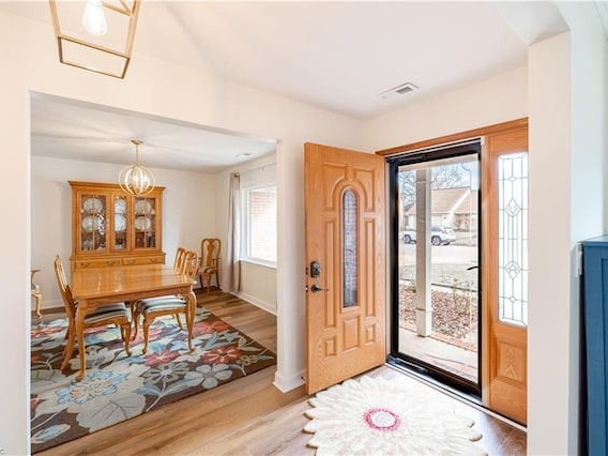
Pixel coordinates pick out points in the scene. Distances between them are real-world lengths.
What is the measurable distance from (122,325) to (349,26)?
343 cm

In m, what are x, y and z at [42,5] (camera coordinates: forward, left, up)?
(1.43, 1.29, 1.10)

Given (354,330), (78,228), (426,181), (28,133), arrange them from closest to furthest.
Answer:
1. (28,133)
2. (354,330)
3. (426,181)
4. (78,228)

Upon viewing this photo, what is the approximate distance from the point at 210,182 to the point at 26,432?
521 centimetres

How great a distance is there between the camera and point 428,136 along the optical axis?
8.10 feet

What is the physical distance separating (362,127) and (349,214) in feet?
3.47

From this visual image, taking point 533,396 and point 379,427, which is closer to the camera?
point 533,396

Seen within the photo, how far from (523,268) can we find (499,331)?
20.1 inches

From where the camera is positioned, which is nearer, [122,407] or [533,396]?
[533,396]

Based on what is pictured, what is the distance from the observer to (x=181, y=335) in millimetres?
3658

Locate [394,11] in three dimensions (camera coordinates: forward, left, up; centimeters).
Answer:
(142, -46, 109)

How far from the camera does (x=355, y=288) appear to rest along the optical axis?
2643mm

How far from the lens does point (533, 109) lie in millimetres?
1180

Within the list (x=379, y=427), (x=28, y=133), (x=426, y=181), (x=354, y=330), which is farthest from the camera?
(x=426, y=181)

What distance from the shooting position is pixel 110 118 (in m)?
2.86

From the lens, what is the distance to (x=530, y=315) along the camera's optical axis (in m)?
1.20

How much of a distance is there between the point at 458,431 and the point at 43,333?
4709 millimetres

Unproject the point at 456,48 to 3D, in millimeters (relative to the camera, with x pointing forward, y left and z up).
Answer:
(1726, -938, 1100)

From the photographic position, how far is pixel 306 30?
158cm

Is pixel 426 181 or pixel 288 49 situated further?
pixel 426 181

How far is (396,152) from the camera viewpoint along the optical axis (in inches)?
108

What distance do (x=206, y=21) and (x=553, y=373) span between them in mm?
2308

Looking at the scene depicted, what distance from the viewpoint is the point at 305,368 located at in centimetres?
254
